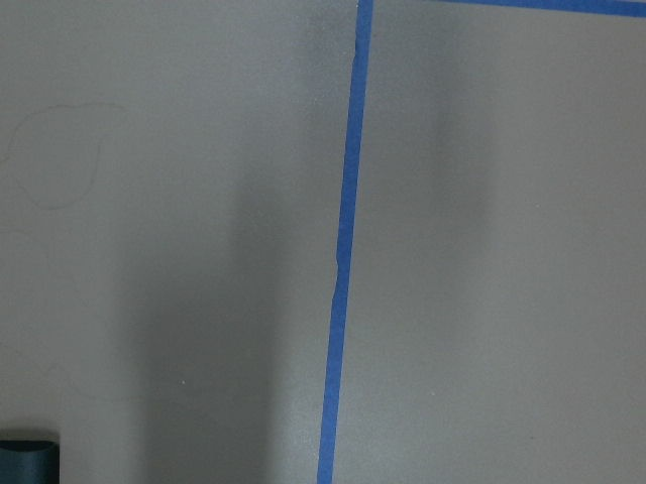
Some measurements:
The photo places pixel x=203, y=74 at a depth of 30.9 cm.
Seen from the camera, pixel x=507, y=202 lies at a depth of 30.8 cm.
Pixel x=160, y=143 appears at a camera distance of 31.0 cm.
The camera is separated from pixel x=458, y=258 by 30.8 cm.
